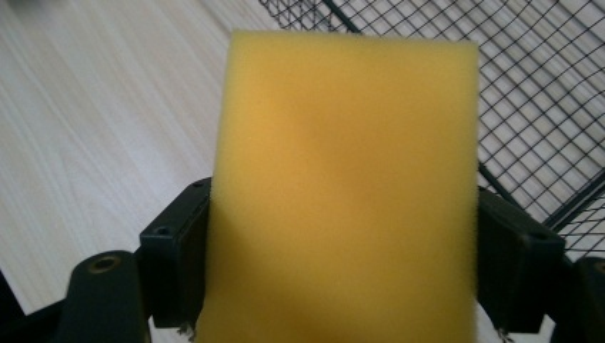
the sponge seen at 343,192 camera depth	7.4 centimeters.
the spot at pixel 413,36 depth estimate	23.0 centimeters.
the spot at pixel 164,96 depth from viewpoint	22.6 centimeters.
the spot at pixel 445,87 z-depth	7.5 centimeters.
